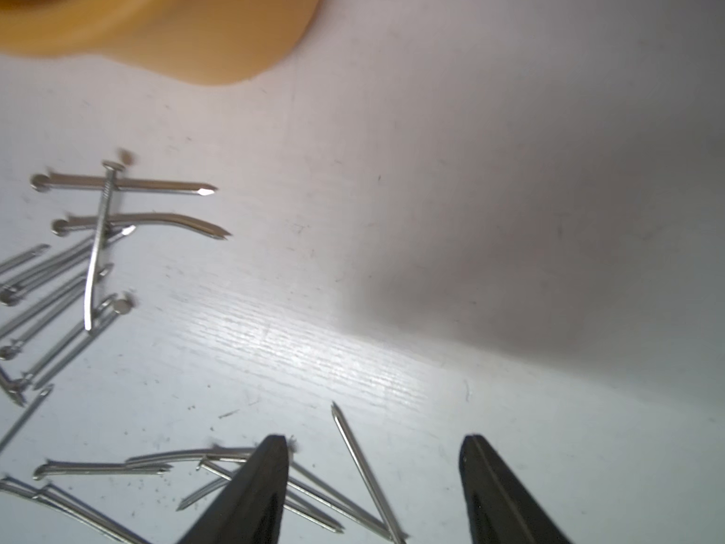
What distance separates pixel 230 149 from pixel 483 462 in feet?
0.417

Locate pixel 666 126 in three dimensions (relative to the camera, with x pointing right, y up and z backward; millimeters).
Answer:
(99, 44, -99)

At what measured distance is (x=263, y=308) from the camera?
0.134m

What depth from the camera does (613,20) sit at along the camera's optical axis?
9.5cm

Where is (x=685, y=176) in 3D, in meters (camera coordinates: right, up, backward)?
(0.108, 0.030, -0.101)

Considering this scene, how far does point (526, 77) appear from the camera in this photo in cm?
10.2

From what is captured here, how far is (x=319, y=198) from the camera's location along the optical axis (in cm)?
12.1

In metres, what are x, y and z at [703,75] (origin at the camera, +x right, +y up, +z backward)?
(0.107, 0.058, -0.095)

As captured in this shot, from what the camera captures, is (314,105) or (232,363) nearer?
(314,105)

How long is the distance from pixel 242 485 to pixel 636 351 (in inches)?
5.49

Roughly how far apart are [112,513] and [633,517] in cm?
25.5

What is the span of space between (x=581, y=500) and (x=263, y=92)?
0.201m

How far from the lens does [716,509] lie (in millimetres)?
125

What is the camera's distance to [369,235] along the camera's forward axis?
0.397 ft

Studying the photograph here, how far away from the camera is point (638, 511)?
13.1 cm

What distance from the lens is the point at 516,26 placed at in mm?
99

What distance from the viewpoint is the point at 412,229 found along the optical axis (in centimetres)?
11.8

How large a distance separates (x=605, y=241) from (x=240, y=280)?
0.458ft

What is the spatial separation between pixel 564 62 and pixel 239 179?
0.390 ft
